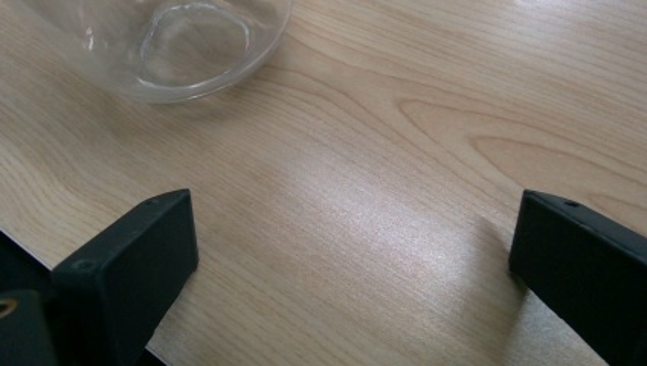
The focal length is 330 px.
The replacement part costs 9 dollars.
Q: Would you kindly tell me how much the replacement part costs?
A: The replacement part costs 9 dollars.
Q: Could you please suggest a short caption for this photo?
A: Open gripper near a clear bowl
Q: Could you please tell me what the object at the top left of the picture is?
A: A clear, round plastic bowl
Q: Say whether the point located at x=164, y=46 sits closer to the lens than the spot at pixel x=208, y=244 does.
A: no
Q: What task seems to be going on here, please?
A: The open gripper may be getting ready to pick something up, though it isn't holding anything yet.
